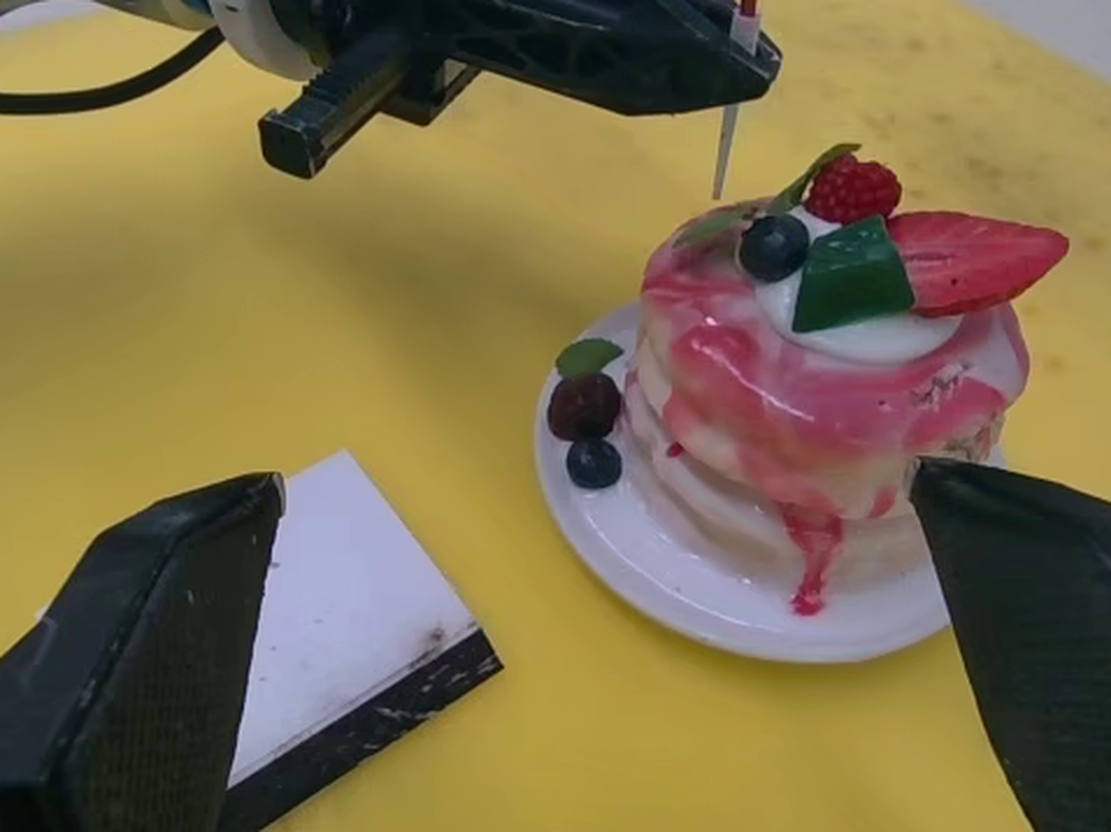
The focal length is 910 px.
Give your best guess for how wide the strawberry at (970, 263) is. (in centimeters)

2.9 cm

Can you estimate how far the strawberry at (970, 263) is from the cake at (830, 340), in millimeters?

31 mm

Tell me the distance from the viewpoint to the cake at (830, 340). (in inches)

7.2 in

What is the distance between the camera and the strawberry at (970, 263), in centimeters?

18.0 cm

